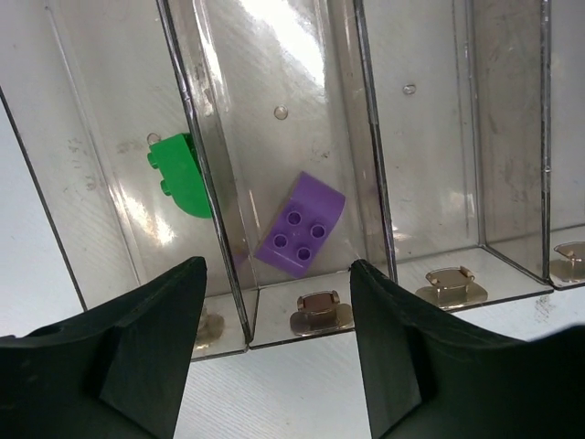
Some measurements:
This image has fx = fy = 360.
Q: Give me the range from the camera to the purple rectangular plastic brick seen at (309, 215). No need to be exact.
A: 205 mm
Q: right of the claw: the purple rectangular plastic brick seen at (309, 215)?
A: Yes
